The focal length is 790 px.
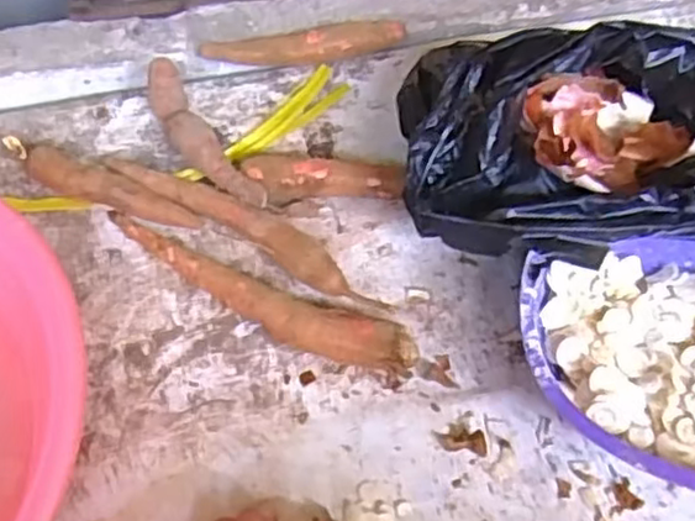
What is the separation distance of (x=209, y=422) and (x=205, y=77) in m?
0.361

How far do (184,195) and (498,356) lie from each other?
28.4cm

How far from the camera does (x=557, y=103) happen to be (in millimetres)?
648

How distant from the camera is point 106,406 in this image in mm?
578

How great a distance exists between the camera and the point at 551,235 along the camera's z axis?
576mm

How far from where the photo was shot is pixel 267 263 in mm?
645

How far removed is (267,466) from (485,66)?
1.072ft

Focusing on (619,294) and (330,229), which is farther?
(330,229)

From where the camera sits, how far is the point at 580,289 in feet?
1.945

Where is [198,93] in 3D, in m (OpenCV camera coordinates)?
(-0.144, -0.162, 0.748)

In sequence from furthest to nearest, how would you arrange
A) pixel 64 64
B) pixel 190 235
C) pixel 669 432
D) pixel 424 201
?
pixel 64 64 → pixel 190 235 → pixel 424 201 → pixel 669 432

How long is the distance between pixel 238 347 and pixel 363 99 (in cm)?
27.9

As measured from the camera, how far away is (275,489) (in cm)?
54.6

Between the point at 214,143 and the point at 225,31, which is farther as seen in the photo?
the point at 225,31

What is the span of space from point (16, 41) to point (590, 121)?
55.6 centimetres

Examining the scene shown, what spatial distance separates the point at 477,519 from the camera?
0.541m

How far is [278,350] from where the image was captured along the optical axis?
605mm

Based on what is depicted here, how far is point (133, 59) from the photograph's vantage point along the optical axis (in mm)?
762

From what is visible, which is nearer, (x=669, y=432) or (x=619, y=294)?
(x=669, y=432)

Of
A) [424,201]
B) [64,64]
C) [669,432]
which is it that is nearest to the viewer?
[669,432]

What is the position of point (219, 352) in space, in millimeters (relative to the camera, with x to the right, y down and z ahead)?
(-99, 70, 606)

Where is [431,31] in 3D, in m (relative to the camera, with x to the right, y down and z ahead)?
(0.084, -0.229, 0.783)

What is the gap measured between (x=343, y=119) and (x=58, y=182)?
0.864ft
